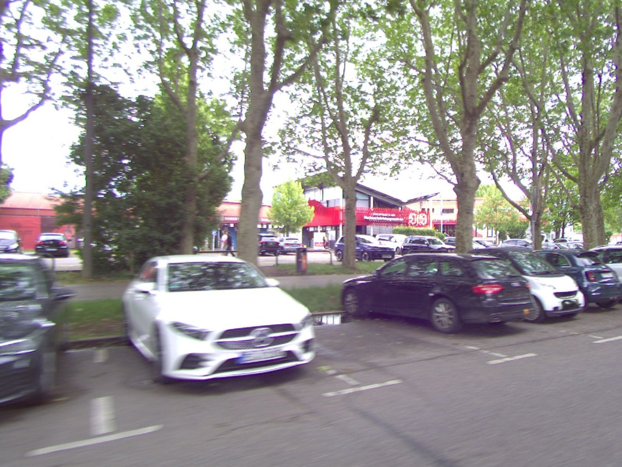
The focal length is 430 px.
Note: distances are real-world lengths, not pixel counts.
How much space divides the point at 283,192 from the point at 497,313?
111 ft

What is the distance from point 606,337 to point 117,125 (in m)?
14.4

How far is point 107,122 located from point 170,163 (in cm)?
238

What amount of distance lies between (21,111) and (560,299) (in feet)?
61.5

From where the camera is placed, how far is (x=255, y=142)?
10.5 meters

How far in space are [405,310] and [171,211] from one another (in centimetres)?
1080

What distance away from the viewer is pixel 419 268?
28.9ft

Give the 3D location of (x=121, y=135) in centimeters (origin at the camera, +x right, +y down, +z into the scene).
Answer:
(-644, -321, 1532)

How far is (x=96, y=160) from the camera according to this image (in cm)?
1614

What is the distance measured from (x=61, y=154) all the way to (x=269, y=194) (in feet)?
76.8

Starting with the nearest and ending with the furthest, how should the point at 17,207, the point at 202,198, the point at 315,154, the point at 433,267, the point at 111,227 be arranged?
the point at 433,267, the point at 111,227, the point at 202,198, the point at 315,154, the point at 17,207

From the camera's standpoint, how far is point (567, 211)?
6180cm

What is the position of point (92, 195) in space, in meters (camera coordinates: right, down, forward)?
(-7.99, -1.35, 16.55)

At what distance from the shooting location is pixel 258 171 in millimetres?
10561

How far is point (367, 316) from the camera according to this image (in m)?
9.44

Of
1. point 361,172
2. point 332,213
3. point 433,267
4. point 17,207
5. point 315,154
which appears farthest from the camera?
point 332,213

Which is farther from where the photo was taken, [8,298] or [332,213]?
[332,213]

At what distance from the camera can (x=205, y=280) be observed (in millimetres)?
6905

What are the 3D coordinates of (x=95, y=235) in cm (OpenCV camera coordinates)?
(-788, 7, 1649)

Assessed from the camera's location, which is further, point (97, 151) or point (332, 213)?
point (332, 213)

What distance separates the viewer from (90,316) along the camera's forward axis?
29.4 feet

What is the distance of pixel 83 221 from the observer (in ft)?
49.7
